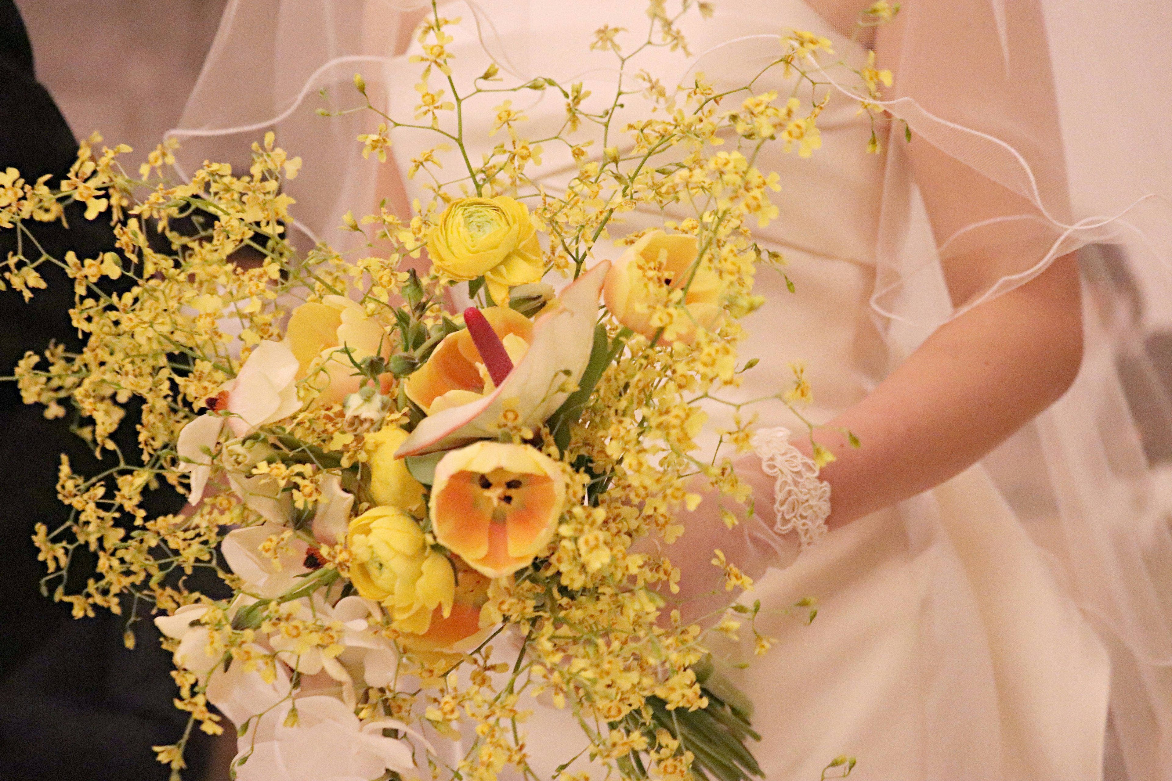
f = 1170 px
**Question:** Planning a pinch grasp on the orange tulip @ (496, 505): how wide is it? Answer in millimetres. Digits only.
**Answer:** 57

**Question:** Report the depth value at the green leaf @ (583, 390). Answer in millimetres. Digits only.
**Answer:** 530

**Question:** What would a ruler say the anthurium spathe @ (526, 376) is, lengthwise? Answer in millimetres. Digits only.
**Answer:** 117

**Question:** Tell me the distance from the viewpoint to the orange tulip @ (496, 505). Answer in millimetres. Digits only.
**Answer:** 492

